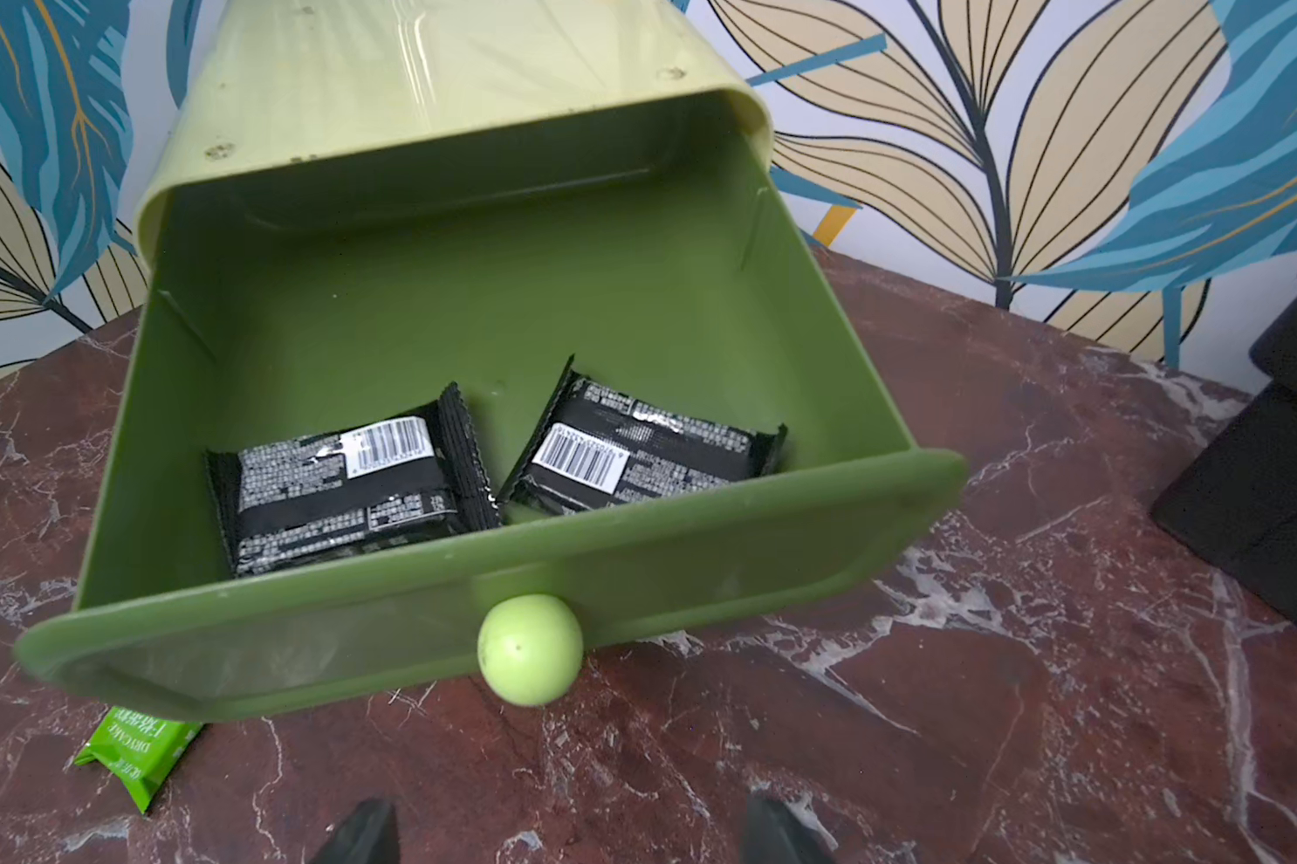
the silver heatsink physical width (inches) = silver heatsink not visible
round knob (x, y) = (528, 648)
